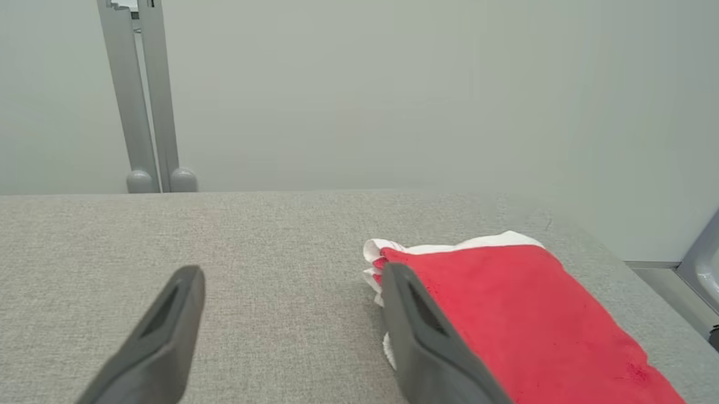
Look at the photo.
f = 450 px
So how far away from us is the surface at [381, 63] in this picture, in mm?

Roughly 668 mm.

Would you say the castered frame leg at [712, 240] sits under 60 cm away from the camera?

No.

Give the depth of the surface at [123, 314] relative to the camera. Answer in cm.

Roughly 26.9 cm.

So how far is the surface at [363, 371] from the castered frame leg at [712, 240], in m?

Roughly 0.897 m.

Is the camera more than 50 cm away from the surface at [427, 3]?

Yes.

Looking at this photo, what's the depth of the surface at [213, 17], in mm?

Roughly 581 mm.

